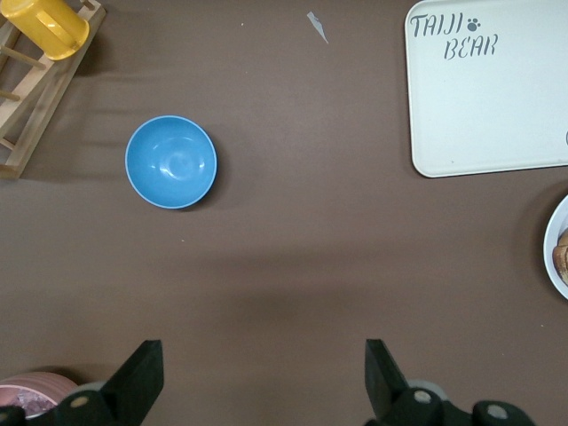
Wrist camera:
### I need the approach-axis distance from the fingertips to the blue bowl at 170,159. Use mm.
384

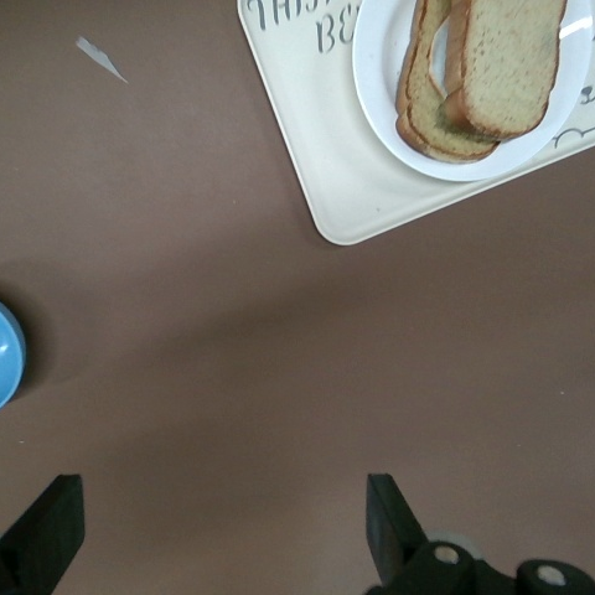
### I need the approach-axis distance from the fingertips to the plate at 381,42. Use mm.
303

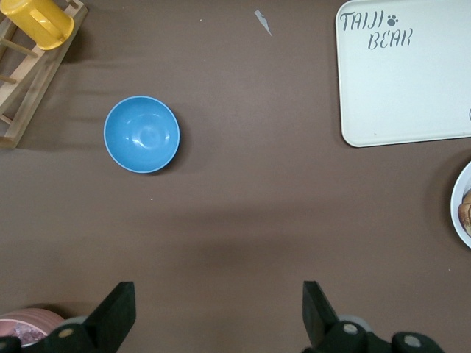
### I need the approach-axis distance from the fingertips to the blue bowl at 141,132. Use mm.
384

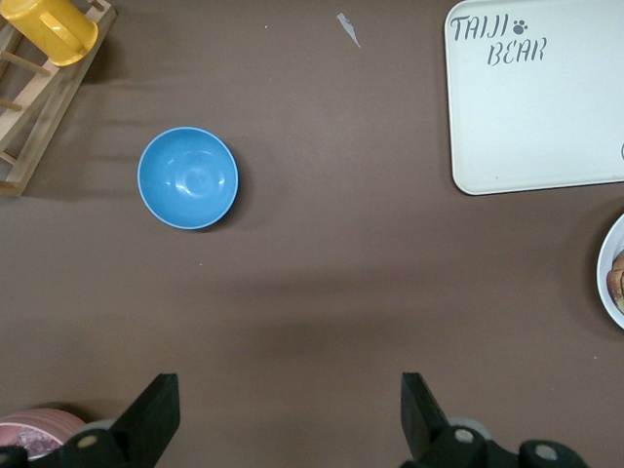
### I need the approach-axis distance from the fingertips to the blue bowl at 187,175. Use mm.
384

